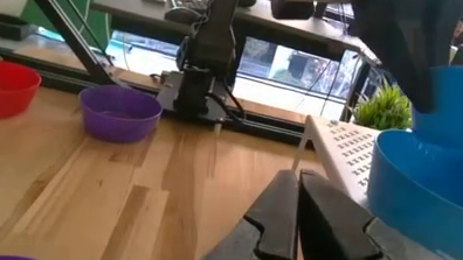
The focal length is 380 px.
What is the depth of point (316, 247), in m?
0.081
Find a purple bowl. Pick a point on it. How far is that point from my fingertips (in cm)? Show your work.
Where the fingertips would meet: pixel (301, 185), depth ≈ 10.9 cm
Purple bowl: pixel (115, 124), depth ≈ 52.7 cm
Ahead = object depth - fingertip depth = 52.7 - 10.9 = 41.8 cm
Right of the fingertips ≈ -21.8 cm
Down from the fingertips ≈ -1.5 cm
Straight-line distance = sqrt(ahead^2 + right^2 + down^2) = sqrt(41.8^2 + (-21.8)^2 + (-1.5)^2) = 47.2 cm
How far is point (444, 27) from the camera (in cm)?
23.7
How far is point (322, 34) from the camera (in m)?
1.183
